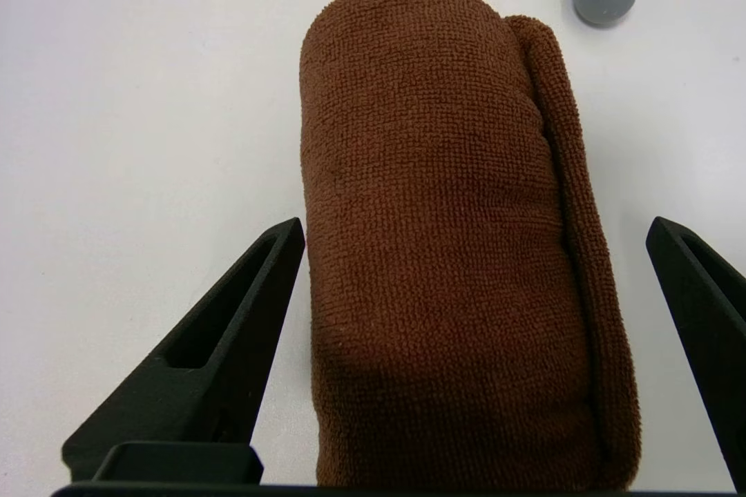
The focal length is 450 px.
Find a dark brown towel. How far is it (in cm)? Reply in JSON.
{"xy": [473, 373], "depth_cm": 9.1}
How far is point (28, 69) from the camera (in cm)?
15.9
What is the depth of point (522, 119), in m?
0.11
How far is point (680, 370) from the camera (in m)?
0.16
